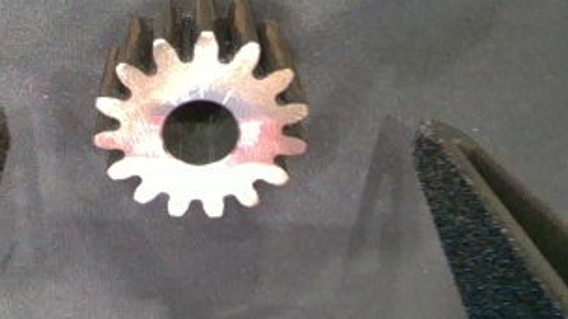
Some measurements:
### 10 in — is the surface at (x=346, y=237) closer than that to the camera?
Yes.

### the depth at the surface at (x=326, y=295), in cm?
About 18.2 cm.

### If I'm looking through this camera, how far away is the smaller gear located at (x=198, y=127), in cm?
About 12.6 cm.

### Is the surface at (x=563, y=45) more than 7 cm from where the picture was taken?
Yes.

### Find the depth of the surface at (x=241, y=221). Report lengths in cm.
About 16.2 cm.

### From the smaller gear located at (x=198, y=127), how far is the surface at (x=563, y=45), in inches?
About 3.2 in.

